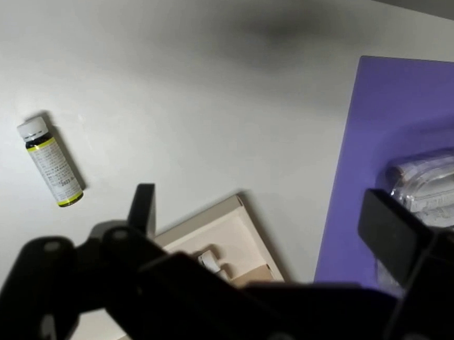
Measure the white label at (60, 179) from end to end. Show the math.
Physical span ≈ 5.5 cm
Edge pixels: (40, 144), (73, 200)
Span in the image = √((73 - 40)² + (200 - 144)²) = 65 px
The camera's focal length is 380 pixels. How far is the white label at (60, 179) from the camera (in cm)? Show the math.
Depth = focal length · physical span / span in the image = 380 · 5.5 / 65 = 32.2 cm
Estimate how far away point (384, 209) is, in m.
0.141
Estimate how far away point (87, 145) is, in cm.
33.9
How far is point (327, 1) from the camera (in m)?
0.324
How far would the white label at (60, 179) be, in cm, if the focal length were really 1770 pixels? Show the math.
Depth = focal length · physical span / span in the image = 1770 · 5.5 / 65 = 149.8 cm
